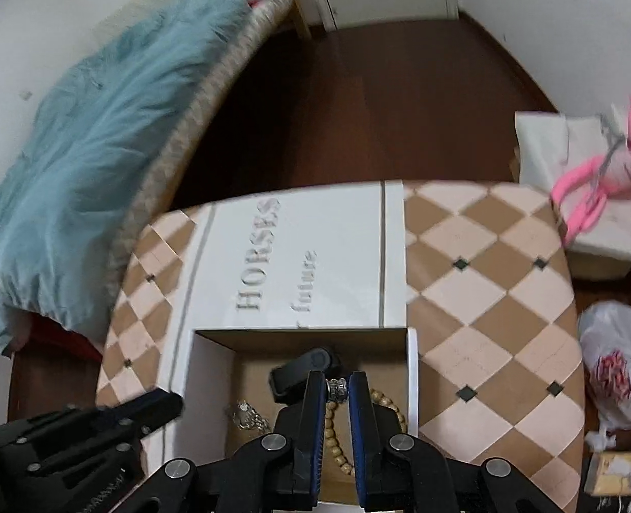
camera-to-point 453,299 distance ... 26.0 centimeters
point 294,114 depth ... 126.6 centimeters
point 264,92 / point 290,127 distance ... 44.7 centimeters
more distant: point 264,92 or point 290,127 ... point 264,92
point 150,162 or point 84,422 farther away ... point 150,162
point-to-point distance point 84,422–point 571,469 ... 36.4 centimeters
distance from camera to point 571,469 ... 14.7 centimeters
point 453,299 distance from point 150,162 ... 58.4 centimeters
